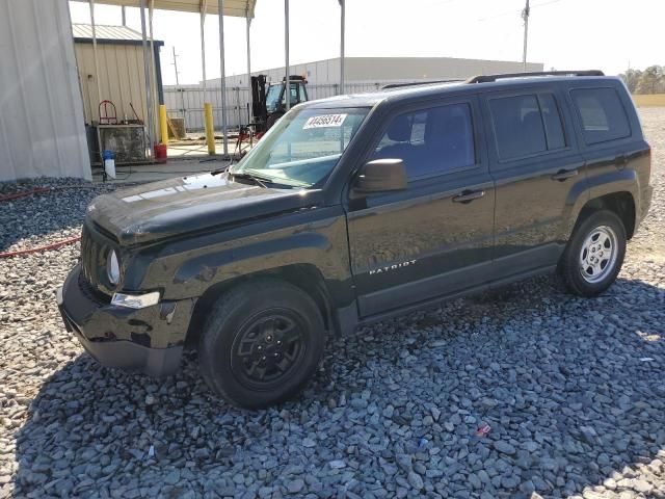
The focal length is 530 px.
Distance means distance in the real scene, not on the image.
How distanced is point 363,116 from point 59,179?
29.2ft

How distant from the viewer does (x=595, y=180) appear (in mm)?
4402

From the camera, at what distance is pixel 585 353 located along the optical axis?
150 inches

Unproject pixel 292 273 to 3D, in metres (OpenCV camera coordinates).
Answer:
(-0.25, 0.15, 3.31)

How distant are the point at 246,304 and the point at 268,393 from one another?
60 cm

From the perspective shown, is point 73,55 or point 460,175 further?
point 73,55

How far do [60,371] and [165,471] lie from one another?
1465 millimetres

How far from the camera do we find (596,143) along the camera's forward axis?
4.45 metres

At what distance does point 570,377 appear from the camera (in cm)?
352

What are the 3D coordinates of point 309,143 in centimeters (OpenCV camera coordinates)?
(-17, -77, 387)

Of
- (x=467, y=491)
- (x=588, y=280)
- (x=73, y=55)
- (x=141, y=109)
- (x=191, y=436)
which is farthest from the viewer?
(x=141, y=109)

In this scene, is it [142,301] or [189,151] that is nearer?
[142,301]

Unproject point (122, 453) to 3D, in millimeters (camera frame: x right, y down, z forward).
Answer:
(-1152, 1118, 2902)

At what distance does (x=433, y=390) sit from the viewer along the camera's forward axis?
11.2 ft

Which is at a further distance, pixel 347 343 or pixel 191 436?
pixel 347 343

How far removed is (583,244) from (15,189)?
30.6 ft

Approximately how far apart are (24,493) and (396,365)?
2.30 metres

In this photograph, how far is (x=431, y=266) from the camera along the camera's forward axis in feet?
12.1

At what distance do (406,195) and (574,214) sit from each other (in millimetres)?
1729

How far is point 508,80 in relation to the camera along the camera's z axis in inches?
165

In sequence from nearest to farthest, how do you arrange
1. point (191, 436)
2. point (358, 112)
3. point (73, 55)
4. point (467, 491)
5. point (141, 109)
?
1. point (467, 491)
2. point (191, 436)
3. point (358, 112)
4. point (73, 55)
5. point (141, 109)

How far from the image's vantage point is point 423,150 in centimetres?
367

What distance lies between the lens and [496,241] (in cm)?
398
